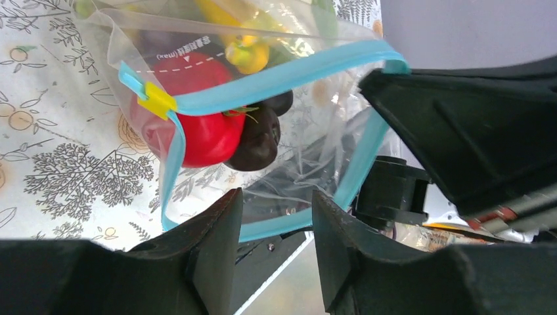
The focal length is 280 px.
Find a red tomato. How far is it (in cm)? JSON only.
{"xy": [211, 130], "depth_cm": 17.2}
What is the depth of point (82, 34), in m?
0.202
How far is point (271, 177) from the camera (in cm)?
35.9
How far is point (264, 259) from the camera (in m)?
0.364
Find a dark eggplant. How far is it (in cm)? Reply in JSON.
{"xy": [254, 157], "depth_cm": 22.5}
